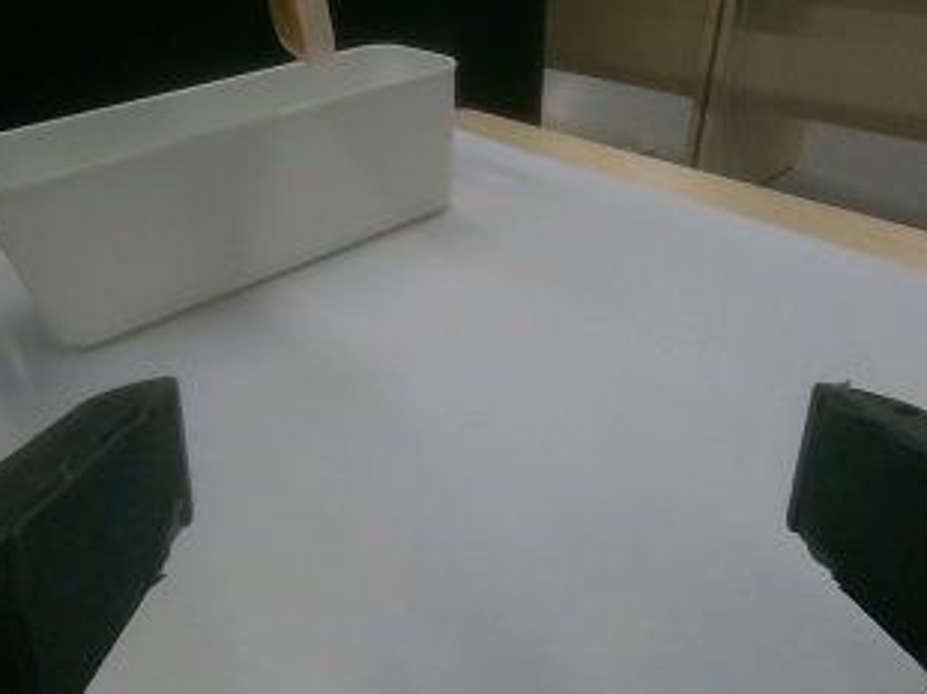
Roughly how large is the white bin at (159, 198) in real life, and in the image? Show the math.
Actual size ~ 25.8 cm
Opposite edges: (4, 248), (449, 142)
Size in pixels = sqrt((449 - 4)**2 + (248 - 142)**2) = 457 px
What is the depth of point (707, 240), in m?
0.394
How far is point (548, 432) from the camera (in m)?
0.275
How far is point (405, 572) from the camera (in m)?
0.226
